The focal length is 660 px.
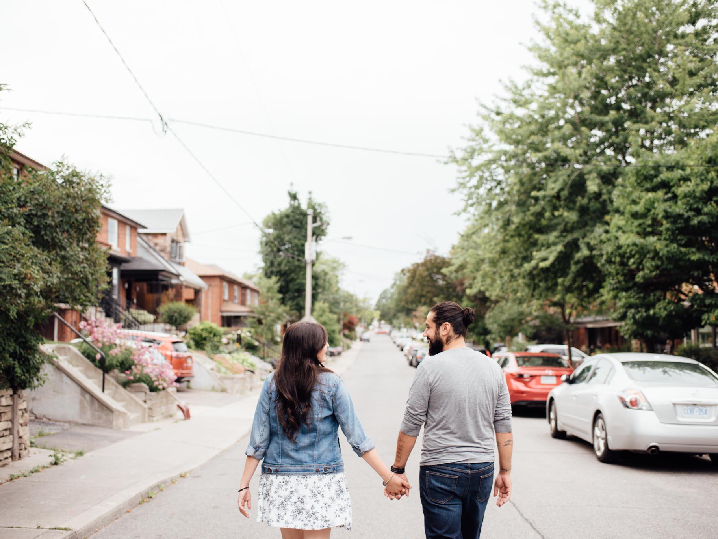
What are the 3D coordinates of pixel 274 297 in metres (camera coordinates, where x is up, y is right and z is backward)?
(-1.57, -4.81, -37.58)

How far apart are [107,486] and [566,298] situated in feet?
62.4

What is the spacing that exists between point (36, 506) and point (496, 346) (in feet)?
104

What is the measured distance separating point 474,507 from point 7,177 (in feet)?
22.5

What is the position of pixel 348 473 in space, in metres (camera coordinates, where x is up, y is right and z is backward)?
(-2.69, -0.14, -8.74)

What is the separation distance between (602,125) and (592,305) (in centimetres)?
1396

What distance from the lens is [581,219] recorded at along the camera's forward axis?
18504mm

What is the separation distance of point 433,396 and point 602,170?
621 inches

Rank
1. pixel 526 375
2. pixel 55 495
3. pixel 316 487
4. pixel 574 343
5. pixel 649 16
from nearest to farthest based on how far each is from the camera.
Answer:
pixel 316 487 → pixel 55 495 → pixel 526 375 → pixel 649 16 → pixel 574 343

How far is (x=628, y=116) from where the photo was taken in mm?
18502

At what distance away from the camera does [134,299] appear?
31.8 metres

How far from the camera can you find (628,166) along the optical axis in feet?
55.2

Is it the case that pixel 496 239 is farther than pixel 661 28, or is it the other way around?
pixel 496 239

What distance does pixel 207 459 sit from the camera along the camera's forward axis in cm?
1013

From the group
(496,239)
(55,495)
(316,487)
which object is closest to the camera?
(316,487)

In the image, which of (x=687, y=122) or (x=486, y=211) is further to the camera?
(x=486, y=211)

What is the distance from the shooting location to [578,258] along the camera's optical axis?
18.2 m

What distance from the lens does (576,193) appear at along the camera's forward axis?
1897 cm

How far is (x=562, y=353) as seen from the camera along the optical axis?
26916mm

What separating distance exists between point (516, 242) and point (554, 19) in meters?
6.68

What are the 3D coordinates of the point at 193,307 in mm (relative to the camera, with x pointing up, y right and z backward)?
(-1981, -8555, -34225)

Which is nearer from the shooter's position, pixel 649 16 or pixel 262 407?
pixel 262 407

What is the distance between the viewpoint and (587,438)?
9856 millimetres
